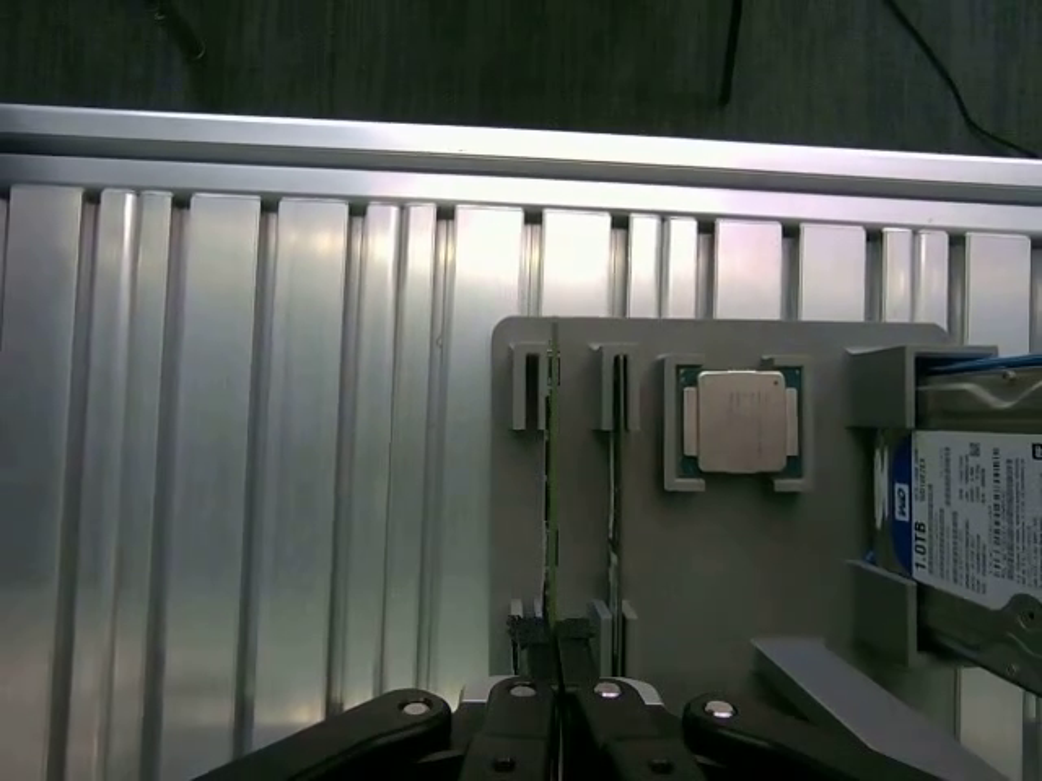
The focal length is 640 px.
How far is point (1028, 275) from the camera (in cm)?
29.9
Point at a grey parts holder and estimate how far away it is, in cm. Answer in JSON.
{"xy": [733, 562], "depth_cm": 27.8}
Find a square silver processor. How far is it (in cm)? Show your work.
Pixel: (743, 407)
Endpoints: (737, 371), (745, 473)
Span in the image = sqrt((745 - 737)^2 + (473 - 371)^2) = 102 px
Real span ≈ 4.3 cm
Depth = focal length * real span / span in the image = 640 * 4.3 / 102 = 27.0 cm
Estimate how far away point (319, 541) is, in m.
0.28
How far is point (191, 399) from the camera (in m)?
0.28
